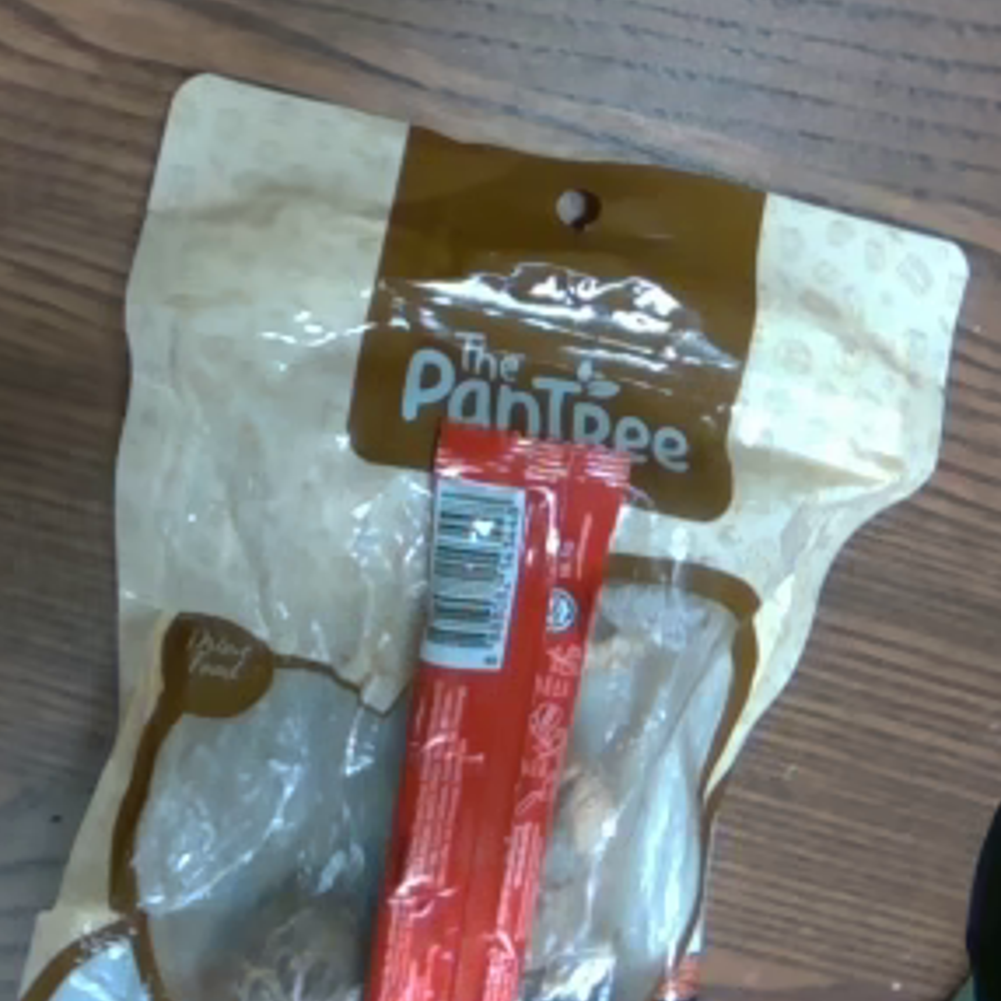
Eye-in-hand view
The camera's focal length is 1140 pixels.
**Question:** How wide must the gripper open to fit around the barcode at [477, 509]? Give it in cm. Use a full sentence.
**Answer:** To fit around the barcode at [477, 509], the fingers should spread 1.5 centimetres.

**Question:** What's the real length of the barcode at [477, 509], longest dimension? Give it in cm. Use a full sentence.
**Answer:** Judging from the image, the barcode at [477, 509] is about 3.2 centimetres long.

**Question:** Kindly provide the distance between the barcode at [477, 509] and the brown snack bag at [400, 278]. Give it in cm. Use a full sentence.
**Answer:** Taking depth into account, the barcode at [477, 509] and the brown snack bag at [400, 278] are 4.3 centimetres apart.

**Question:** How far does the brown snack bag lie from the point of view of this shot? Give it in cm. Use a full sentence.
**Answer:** The camera is separated from the brown snack bag by 20.2 centimetres.

